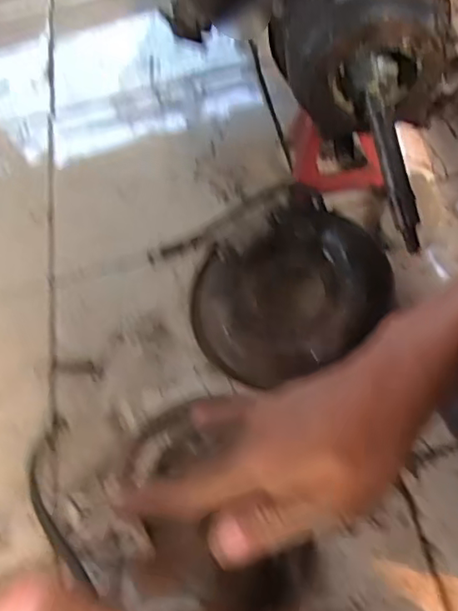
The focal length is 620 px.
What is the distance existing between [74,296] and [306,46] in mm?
521

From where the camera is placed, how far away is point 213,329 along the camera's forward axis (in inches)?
32.23

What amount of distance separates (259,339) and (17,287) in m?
0.401

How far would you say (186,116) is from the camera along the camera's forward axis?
1128mm

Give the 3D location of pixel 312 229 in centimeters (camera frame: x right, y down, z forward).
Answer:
(11.8, -10.6, 85.0)

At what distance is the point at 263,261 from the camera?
83.3cm

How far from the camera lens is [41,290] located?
957 millimetres

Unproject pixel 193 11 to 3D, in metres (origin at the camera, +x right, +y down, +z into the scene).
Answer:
(-0.053, -0.461, 0.968)

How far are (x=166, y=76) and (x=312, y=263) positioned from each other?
59.1 centimetres

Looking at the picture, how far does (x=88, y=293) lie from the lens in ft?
3.086

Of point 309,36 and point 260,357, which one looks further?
point 260,357

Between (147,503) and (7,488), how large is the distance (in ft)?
1.815

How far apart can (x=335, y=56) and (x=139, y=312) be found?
464mm

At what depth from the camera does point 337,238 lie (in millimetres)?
820

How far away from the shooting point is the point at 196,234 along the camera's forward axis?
956mm

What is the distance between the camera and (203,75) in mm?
1219

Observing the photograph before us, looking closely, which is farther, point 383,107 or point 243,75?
point 243,75

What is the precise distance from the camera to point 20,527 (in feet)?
2.482

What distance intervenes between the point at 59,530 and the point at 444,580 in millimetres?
435

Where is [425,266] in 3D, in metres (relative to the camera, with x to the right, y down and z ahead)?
(0.279, -0.056, 0.849)

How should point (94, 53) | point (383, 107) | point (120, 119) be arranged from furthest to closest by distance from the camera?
point (94, 53) → point (120, 119) → point (383, 107)

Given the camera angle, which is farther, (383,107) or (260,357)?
(260,357)

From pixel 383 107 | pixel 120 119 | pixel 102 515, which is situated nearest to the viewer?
pixel 383 107
